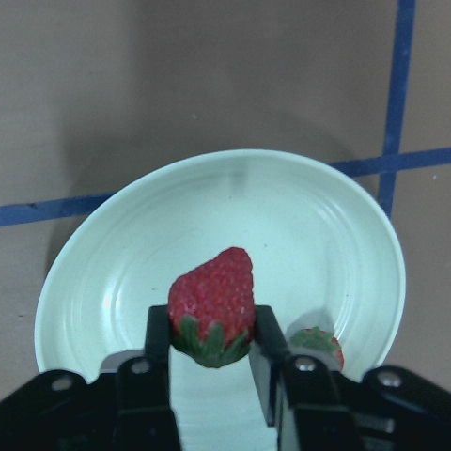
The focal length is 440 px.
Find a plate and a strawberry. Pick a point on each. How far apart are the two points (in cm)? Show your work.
Plate: pixel (319, 241), depth ≈ 23.7 cm
Strawberry: pixel (211, 300), depth ≈ 14.3 cm
Gap in the image plane ≈ 6.7 cm
Depth gap = 23.7 - 14.3 = 9.4 cm
Straight-line distance = sqrt(gap in the image plane^2 + depth gap^2) = sqrt(6.7^2 + 9.4^2) = 11.5 cm
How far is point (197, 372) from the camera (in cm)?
25.9
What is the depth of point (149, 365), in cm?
11.2
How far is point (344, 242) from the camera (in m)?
0.24
